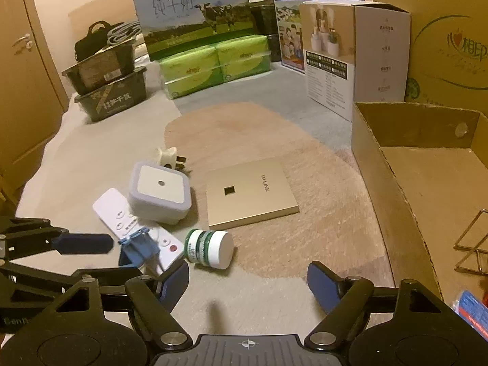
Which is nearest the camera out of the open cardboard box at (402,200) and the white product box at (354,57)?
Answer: The open cardboard box.
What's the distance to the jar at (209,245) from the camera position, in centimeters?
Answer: 19.6 cm.
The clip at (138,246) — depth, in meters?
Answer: 0.196 m.
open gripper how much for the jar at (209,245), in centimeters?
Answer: 4.1 cm.
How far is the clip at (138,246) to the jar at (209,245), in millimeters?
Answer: 62 mm.
